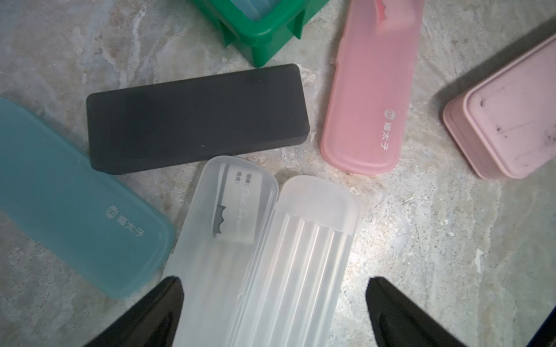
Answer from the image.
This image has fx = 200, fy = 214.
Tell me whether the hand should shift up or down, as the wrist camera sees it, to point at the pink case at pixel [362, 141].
up
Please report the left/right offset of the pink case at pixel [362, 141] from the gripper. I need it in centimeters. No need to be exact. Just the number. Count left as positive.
-9
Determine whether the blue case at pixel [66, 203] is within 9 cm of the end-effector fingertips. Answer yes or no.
no
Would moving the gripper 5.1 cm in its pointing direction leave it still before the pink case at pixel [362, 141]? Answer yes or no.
yes
